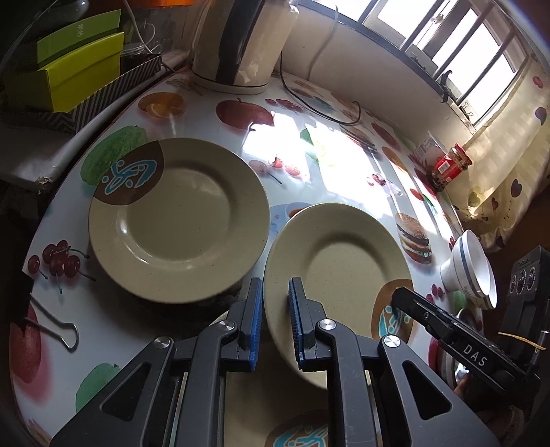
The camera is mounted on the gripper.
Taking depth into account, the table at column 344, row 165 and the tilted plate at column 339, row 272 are 18.8 cm apart.
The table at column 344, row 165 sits 27.9 cm from the camera.
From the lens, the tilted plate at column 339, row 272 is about 14.8 cm away.
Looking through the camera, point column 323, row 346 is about 7.0 cm away.
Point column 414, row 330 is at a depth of 18.9 cm.
